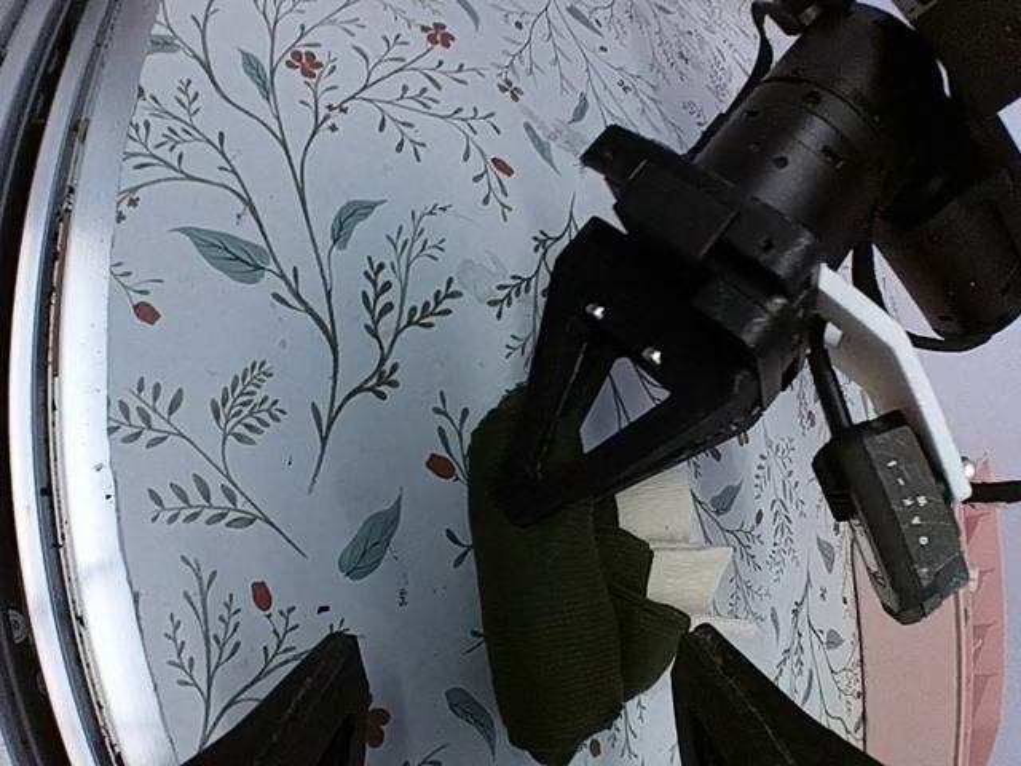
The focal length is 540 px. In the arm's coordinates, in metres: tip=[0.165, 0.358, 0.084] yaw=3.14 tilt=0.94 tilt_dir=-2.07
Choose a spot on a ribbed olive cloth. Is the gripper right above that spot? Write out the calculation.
Ribbed olive cloth: pixel (579, 642)
Where the gripper would land: (390, 622)
Gap right in the image ≈ 0.046 m
Gap up in the image ≈ -0.007 m
Image right, in the arm's axes = (cos(yaw), sin(yaw)) = (cos(3.14), sin(3.14)) = (-1.000, 0.002)
Image up, in the arm's axes = (-sin(yaw), cos(yaw)) = (-0.002, -1.000)
Move = gap right * image right + gap up * image up = 0.046 * (-1.000, 0.002) + (-0.007) * (-0.002, -1.000) = (-0.046, 0.007) m
Target = tip + move = (0.165, 0.358) + (-0.046, 0.007) = (0.119, 0.365) m
Length of the move = sqrt((-0.046)^2 + 0.007^2) = 0.047 m
Lined up (within 0.02 m)? 0.047 >= 0.02, so no
